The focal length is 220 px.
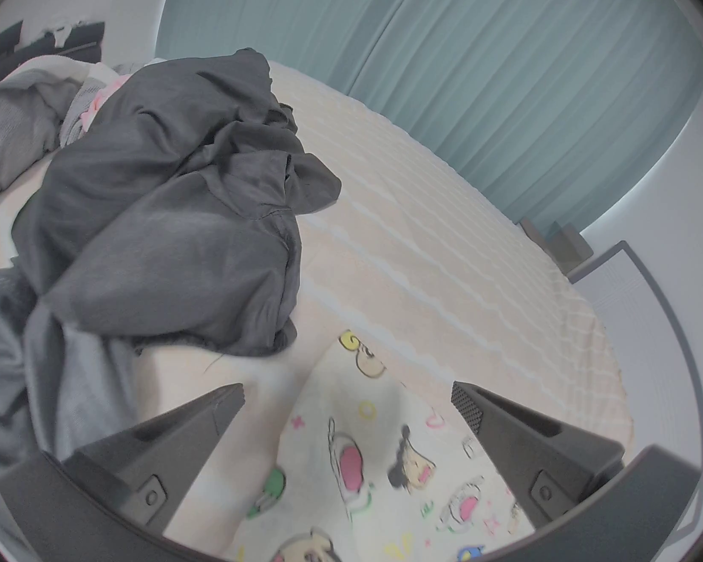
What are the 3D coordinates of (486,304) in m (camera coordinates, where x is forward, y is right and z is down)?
(0.314, 0.212, 0.038)

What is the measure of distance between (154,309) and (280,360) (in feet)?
0.288

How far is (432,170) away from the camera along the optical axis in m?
0.604

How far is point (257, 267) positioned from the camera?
97 mm

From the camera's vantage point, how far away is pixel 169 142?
8.7cm

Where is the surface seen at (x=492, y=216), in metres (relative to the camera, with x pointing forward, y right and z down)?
(0.694, 0.508, -0.229)

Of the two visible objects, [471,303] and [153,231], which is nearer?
[153,231]

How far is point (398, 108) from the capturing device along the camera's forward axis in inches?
38.33

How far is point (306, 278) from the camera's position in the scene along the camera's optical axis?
185 mm

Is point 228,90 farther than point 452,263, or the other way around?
point 452,263

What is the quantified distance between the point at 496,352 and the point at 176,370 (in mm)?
343

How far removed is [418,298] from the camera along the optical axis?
0.792 feet

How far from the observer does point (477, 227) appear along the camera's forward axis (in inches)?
19.96

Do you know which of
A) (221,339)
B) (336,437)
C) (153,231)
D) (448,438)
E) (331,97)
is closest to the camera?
(153,231)

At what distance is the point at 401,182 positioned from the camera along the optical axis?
0.412 meters

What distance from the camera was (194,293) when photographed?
3.04 inches

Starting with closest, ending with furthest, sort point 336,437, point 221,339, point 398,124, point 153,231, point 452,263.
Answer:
1. point 153,231
2. point 221,339
3. point 336,437
4. point 452,263
5. point 398,124

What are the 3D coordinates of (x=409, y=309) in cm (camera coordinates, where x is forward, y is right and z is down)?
(22.4, 6.0, 3.0)

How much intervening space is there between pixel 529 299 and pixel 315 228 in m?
0.528

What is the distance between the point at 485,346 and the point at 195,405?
11.97 inches

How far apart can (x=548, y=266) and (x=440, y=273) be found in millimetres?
864

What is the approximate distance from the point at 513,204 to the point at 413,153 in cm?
98.9

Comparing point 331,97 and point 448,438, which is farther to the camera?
point 331,97
